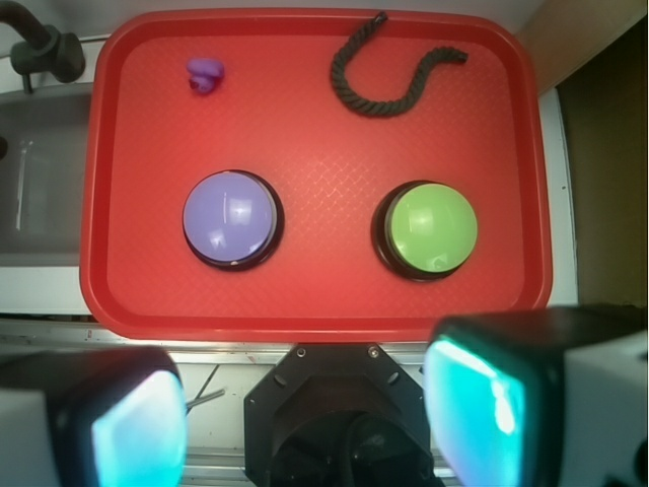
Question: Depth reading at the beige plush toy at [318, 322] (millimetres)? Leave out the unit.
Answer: not in this picture

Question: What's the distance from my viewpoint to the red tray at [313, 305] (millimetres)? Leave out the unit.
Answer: 290

